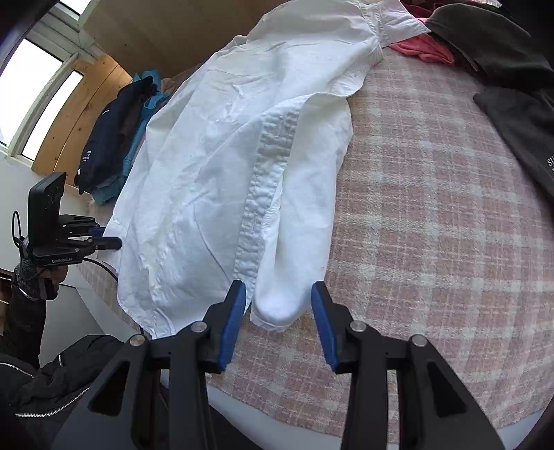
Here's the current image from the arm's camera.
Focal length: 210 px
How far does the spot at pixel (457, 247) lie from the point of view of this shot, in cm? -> Maybe 11.0cm.
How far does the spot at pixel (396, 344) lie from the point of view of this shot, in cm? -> Maybe 6.4cm.
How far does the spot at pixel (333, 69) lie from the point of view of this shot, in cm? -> Maybe 15.0cm.
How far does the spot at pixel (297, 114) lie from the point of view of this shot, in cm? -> Maybe 12.1cm.
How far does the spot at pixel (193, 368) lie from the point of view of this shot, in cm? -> Maybe 5.2cm.
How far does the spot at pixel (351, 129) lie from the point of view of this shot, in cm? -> Maybe 15.6cm.
